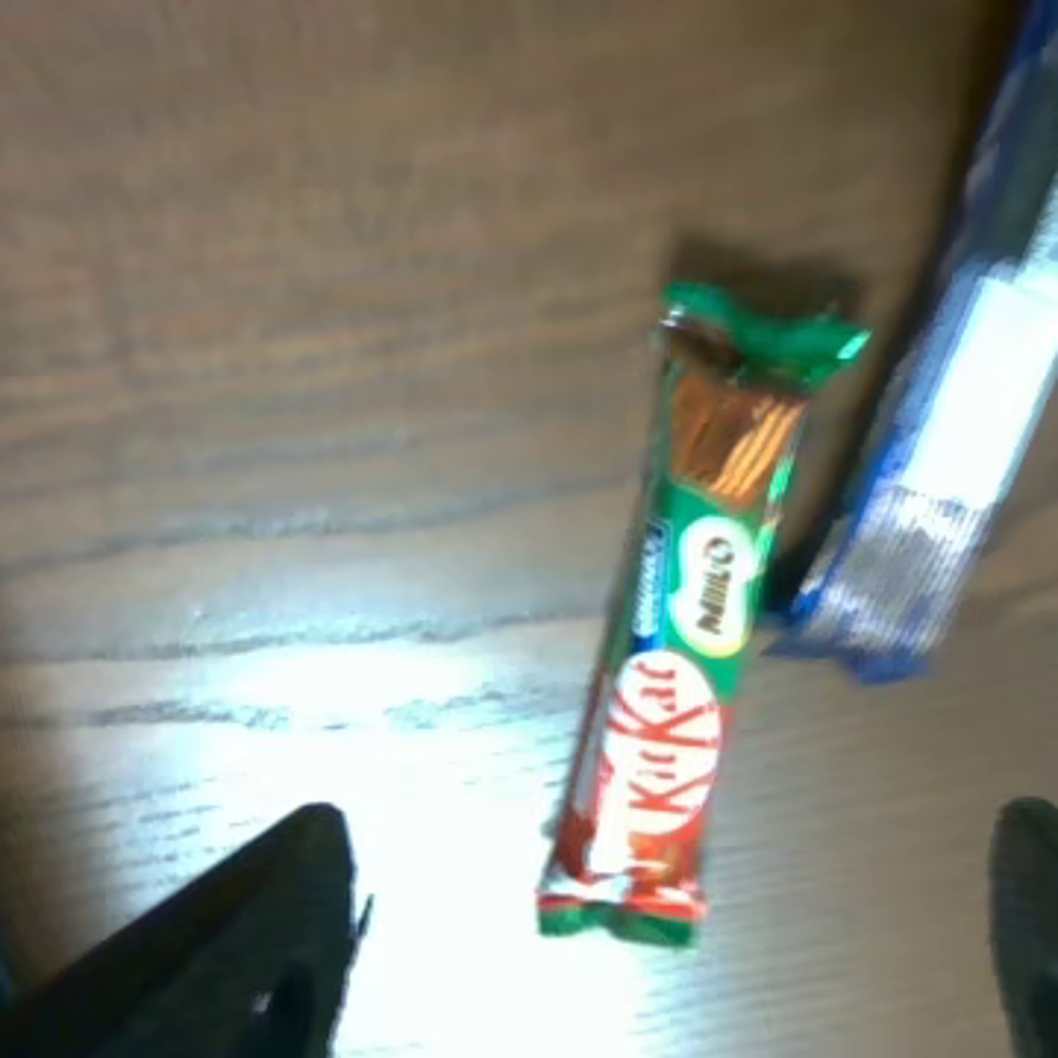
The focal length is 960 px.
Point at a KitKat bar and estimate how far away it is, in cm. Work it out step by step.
Location: (686, 662)
Edges: (614, 937), (766, 314)
Span in pixels = √((766 - 614)² + (937 - 314)²) = 641 px
True span ≈ 13.8 cm
Depth = focal length · true span / span in pixels = 960 · 13.8 / 641 = 20.7 cm
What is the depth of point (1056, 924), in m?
0.080
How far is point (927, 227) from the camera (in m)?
0.190
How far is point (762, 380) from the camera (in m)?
0.185
